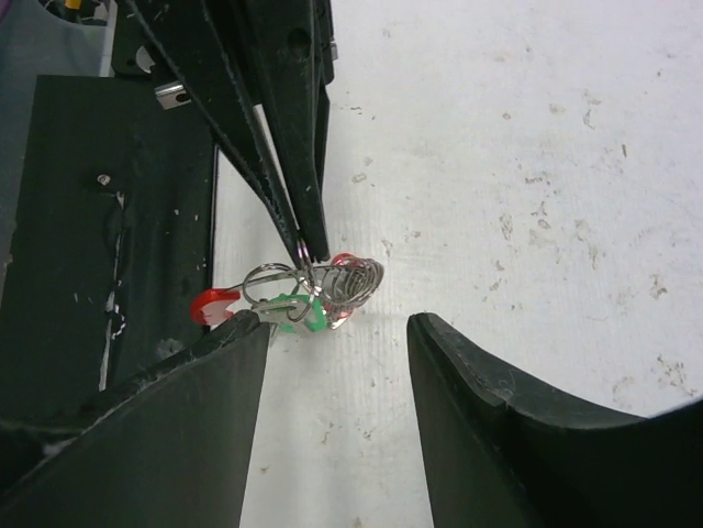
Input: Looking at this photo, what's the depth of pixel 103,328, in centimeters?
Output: 31.7 centimeters
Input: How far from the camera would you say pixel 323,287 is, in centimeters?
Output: 19.5 centimeters
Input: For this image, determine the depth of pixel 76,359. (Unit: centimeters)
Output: 30.9 centimeters
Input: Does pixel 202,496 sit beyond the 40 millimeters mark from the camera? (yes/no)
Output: yes
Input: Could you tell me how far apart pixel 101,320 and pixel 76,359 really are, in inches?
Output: 1.1 inches
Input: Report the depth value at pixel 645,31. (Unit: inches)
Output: 18.1 inches
